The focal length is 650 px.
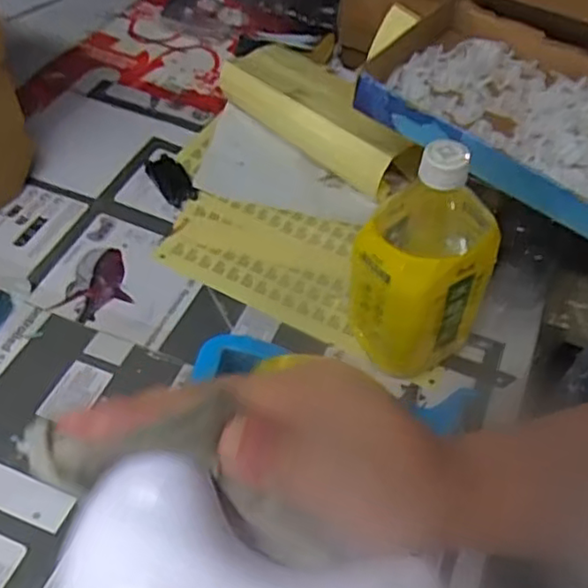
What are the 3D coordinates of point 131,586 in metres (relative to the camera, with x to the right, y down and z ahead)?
(-0.042, 0.077, 0.167)

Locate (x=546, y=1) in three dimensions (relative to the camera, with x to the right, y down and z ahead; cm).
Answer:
(22.9, -26.4, 59.2)

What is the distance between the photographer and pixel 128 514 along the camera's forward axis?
0.174 m

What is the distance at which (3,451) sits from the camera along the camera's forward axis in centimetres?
48.8

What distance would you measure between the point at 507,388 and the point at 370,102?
0.886 feet

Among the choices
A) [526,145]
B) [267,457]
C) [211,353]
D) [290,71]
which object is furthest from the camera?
[290,71]

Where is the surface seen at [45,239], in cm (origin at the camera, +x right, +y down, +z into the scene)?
(-23.3, -5.0, 62.6)

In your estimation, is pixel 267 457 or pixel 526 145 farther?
pixel 526 145

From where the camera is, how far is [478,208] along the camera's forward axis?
0.473 meters

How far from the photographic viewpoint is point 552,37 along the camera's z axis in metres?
0.629

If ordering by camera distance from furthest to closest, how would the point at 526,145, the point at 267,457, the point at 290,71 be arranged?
the point at 290,71 → the point at 526,145 → the point at 267,457

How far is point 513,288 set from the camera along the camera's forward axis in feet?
1.954

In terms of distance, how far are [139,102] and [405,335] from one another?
18.46 inches

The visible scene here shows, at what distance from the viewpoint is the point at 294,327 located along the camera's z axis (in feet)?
1.881

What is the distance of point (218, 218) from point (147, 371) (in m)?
0.186

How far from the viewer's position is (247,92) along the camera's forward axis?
704 mm

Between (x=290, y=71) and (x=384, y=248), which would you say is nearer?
(x=384, y=248)

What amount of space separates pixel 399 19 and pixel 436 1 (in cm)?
4.1

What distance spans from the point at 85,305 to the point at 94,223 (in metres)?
0.098

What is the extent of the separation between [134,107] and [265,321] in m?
0.340

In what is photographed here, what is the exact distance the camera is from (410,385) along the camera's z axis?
1.759ft

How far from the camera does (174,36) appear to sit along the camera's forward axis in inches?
33.96

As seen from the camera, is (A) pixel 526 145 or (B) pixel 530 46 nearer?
(A) pixel 526 145
